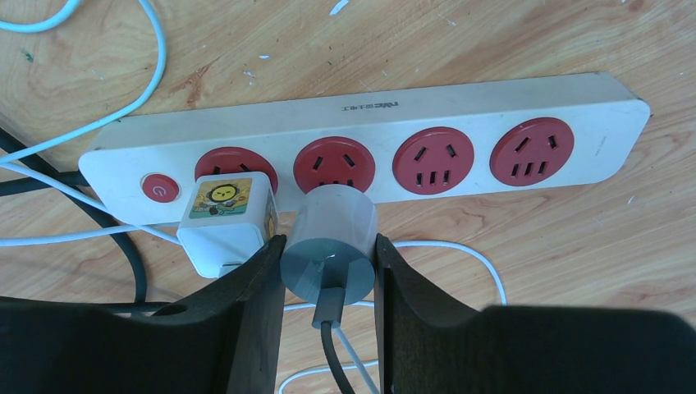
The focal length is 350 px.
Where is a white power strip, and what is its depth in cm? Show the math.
Position in the image: (460, 107)
Edge pixels: (84, 175), (647, 122)
Size in the image = √((647 − 84)² + (175 − 122)²) = 565 px
Physical size ≈ 24.7 cm
Distance = focal length × physical size / size in the image = 350 × 24.7 / 565 = 15.3 cm
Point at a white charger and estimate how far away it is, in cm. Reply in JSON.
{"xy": [228, 217], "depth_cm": 13.1}
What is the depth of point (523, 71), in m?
0.164
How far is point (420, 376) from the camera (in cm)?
6.1
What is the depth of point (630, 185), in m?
0.216
